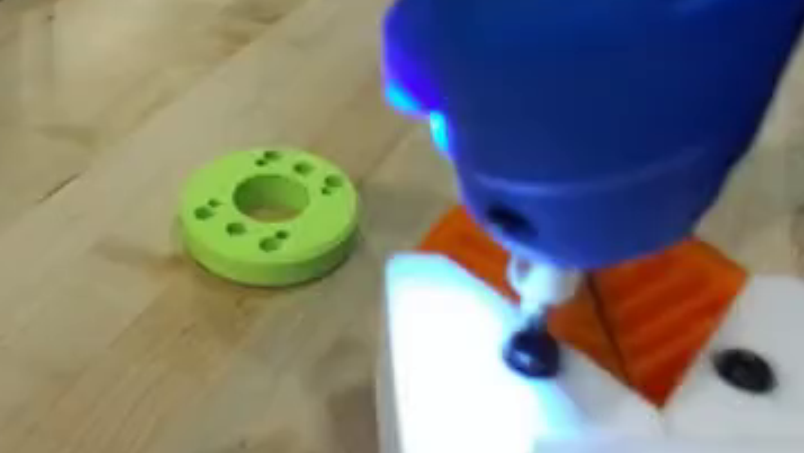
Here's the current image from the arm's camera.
Q1. I need the width of the green round disc at (271, 199). Reply in plain English.
A1. Maybe 8.6 cm.

Q2. Depth reading at the green round disc at (271, 199)? Reply in plain English.
A2. Depth: 42.5 cm.

